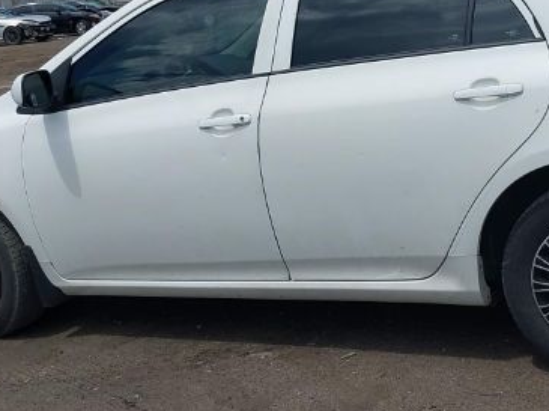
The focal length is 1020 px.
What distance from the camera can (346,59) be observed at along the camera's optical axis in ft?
13.3

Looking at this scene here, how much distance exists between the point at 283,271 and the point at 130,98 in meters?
1.06

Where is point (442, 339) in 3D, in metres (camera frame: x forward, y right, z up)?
(4.44, 0.74, -0.59)

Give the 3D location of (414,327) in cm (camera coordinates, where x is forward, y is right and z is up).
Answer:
(463, 64, -55)

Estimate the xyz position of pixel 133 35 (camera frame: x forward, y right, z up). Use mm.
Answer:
(4699, -637, 774)

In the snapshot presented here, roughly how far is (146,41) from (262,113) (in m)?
0.82

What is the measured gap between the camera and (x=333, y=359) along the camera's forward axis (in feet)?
14.5

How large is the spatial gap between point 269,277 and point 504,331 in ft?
3.44

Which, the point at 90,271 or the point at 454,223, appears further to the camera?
the point at 90,271

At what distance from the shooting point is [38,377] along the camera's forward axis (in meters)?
4.75

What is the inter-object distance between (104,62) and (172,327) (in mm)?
1327

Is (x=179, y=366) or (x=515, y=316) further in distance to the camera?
(x=179, y=366)

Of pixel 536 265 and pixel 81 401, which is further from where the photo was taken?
pixel 81 401

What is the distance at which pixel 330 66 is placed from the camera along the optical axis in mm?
4067

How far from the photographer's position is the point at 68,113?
478cm

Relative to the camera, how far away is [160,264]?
182 inches

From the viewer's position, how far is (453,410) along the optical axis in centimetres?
377

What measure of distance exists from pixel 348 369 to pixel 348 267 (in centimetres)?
45

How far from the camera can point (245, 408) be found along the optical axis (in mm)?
4069

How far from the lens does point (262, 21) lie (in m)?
4.30

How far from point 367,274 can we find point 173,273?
97 cm
